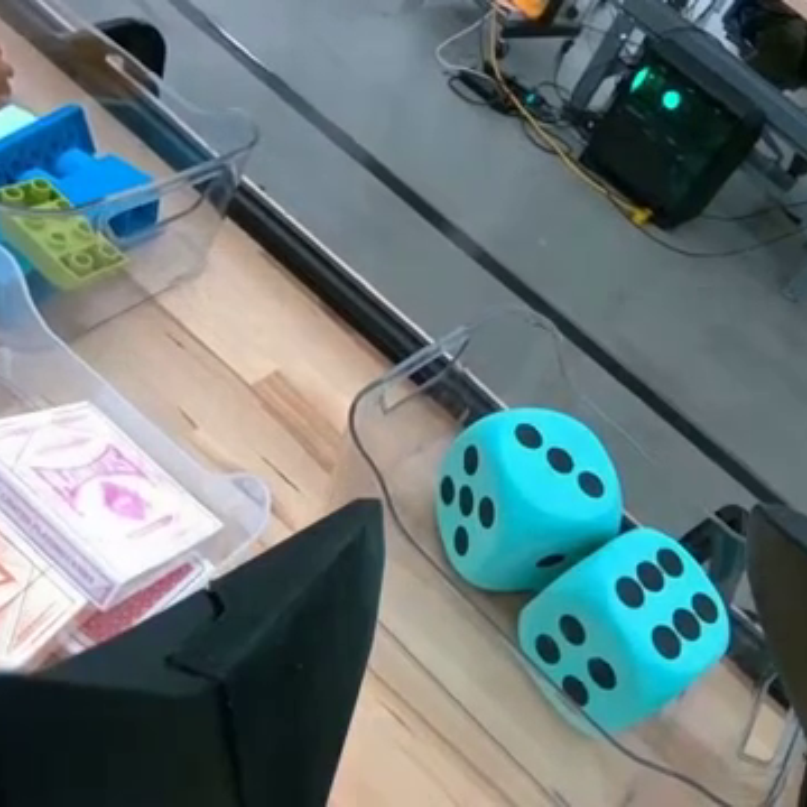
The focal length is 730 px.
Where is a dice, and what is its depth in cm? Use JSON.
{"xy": [527, 489], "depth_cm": 37.9}
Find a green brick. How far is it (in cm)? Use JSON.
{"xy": [68, 249], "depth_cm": 38.1}
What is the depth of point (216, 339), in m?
0.46
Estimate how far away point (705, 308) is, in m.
2.62
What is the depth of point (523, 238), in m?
2.37
